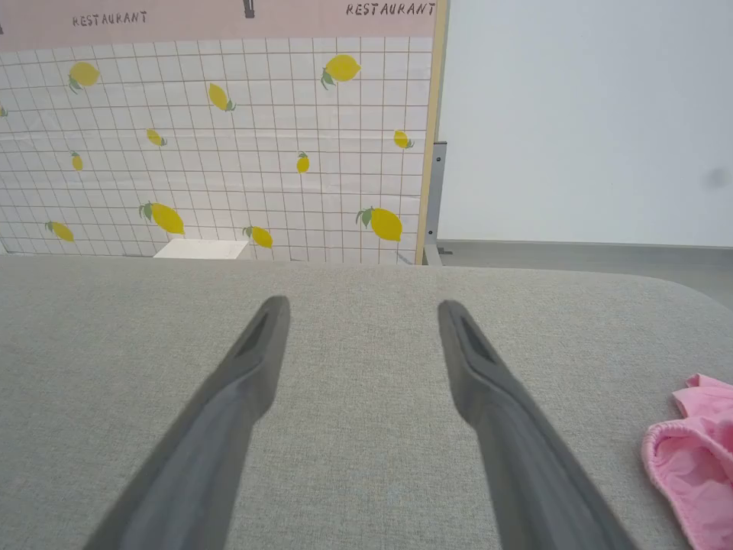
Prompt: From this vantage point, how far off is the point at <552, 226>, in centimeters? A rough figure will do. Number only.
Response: 104

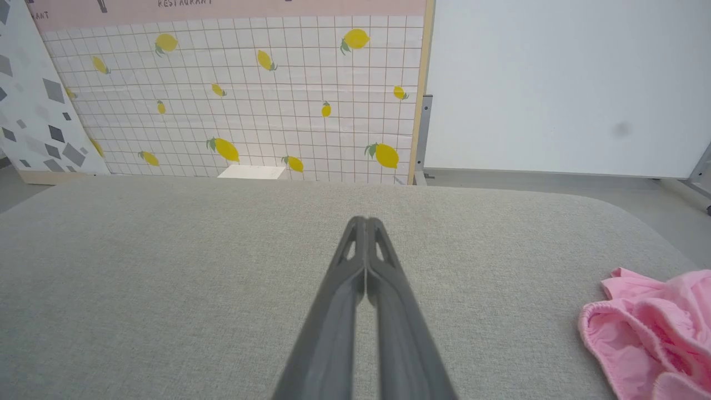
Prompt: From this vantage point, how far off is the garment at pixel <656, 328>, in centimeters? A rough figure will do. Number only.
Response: 20

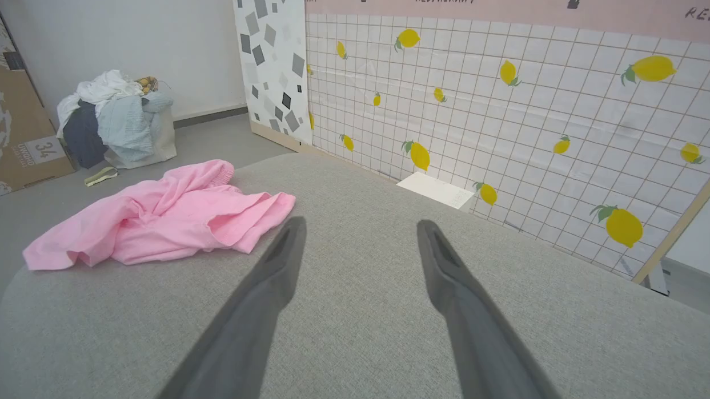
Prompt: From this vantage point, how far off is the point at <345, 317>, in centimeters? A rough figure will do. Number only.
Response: 25

